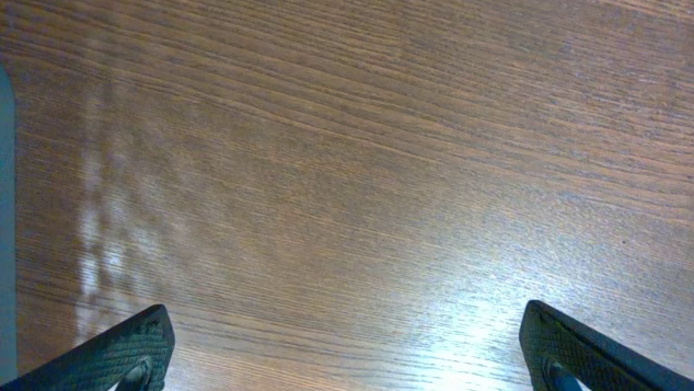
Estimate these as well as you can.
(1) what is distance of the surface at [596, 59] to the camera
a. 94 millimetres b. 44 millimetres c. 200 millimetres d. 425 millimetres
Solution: c
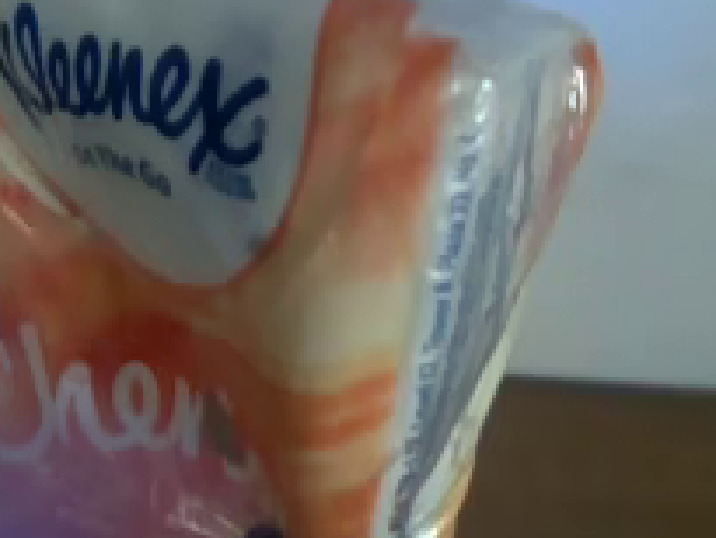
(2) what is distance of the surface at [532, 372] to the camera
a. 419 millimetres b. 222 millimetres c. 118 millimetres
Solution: a
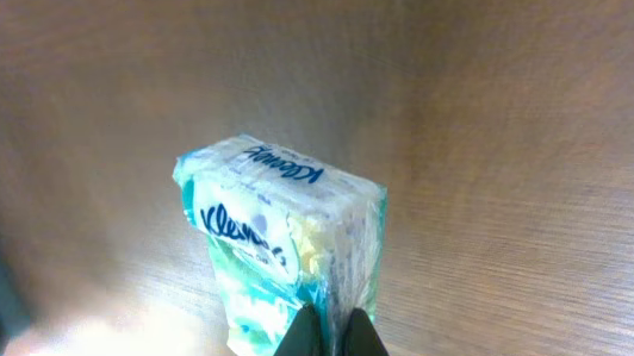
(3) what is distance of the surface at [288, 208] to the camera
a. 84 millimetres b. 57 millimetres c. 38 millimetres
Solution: a
